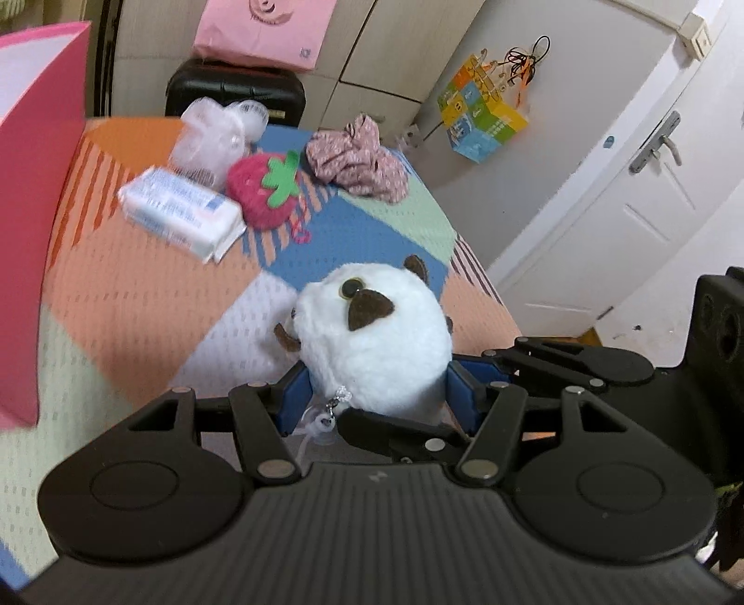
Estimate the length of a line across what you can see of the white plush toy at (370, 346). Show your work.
Real span: about 6.4 cm
Edge pixels: (298, 357), (451, 335)
Span in pixels = sqrt((451 - 298)^2 + (357 - 335)^2) = 155 px
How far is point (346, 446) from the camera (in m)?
0.17
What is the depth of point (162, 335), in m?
0.16
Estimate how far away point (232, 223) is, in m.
0.21
